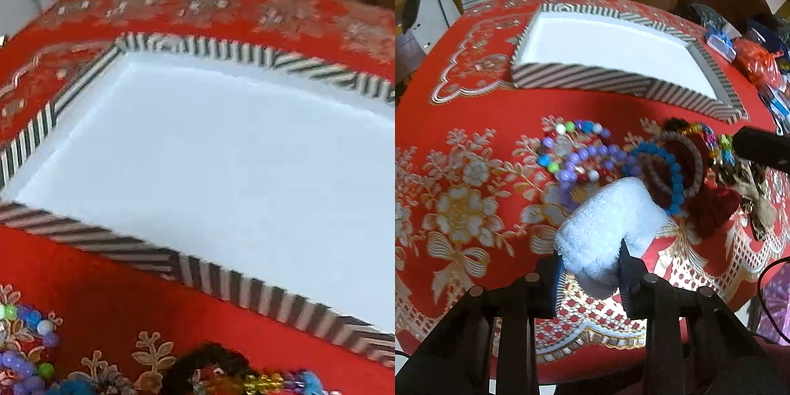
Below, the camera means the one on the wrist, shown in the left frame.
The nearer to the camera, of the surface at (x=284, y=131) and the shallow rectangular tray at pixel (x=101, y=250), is the shallow rectangular tray at pixel (x=101, y=250).
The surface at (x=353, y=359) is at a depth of 195 millimeters.
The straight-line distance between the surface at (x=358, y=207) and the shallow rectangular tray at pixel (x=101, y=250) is 170 millimeters.
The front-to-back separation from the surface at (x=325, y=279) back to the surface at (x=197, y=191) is 47 millimeters.
